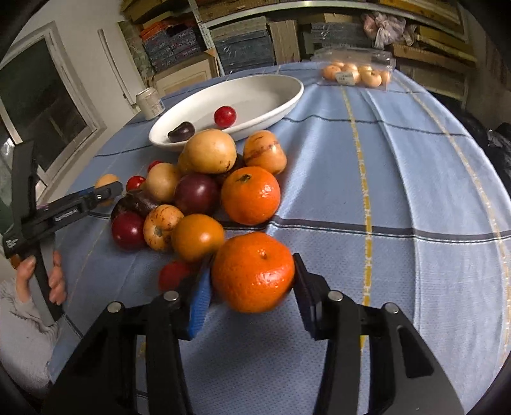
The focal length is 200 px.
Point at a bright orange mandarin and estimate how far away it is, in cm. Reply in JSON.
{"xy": [252, 271], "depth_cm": 9.3}
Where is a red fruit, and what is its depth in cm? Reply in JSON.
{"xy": [224, 116], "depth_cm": 23.9}
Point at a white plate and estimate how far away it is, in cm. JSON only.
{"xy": [261, 100], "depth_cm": 30.5}
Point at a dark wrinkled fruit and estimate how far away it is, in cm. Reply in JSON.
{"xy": [185, 130], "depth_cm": 24.8}
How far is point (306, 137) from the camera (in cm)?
20.7
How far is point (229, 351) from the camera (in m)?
0.101
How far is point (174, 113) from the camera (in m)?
0.327
